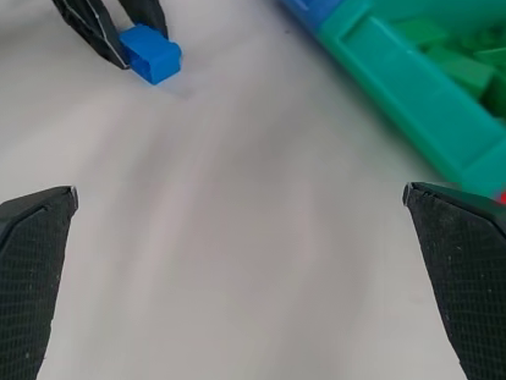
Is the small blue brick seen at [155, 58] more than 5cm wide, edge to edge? No.
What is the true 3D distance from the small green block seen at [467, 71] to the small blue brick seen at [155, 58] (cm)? Approximately 15.3cm.
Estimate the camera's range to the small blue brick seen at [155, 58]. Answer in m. Approximately 0.254m.
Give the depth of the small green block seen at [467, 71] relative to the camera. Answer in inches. Approximately 8.9in.
